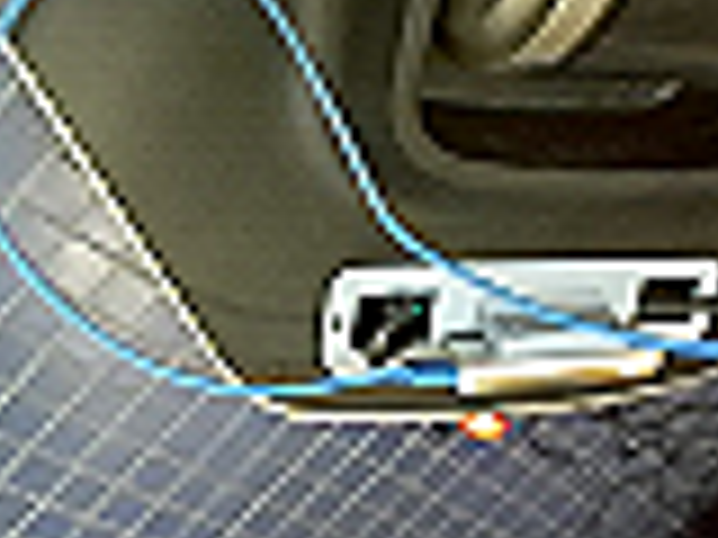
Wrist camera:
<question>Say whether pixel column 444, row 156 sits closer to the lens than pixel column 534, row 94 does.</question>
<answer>yes</answer>
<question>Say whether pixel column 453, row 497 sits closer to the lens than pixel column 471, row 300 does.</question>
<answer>no</answer>
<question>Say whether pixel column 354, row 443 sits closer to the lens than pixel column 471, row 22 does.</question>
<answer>no</answer>
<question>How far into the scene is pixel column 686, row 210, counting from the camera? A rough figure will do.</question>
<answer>about 0.41 meters</answer>
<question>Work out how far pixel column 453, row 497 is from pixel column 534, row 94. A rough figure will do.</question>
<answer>about 0.67 meters</answer>
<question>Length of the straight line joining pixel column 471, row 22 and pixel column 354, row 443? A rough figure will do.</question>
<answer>about 0.65 meters</answer>
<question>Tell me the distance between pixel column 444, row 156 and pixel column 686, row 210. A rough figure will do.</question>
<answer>about 0.16 meters</answer>
